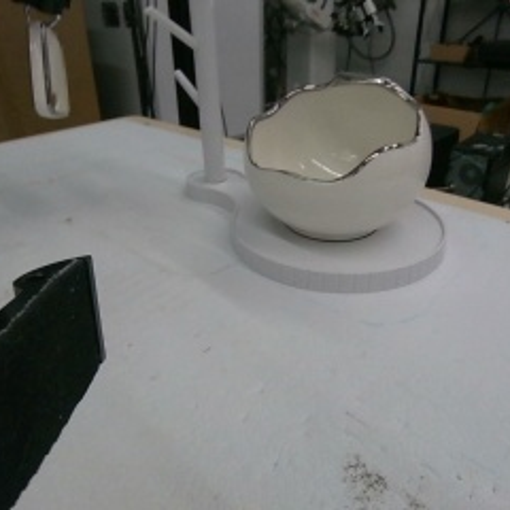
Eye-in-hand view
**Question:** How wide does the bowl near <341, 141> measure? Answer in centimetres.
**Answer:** 12.5

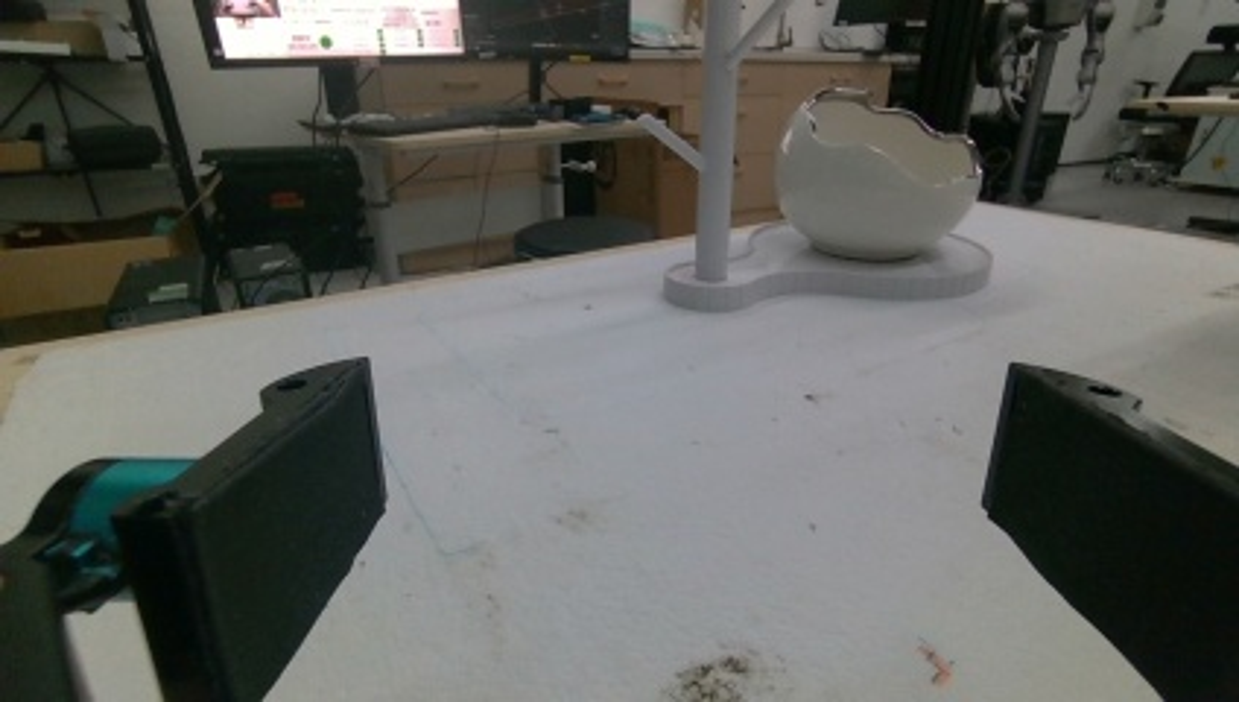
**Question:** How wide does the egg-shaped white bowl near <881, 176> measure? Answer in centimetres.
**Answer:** 12.2

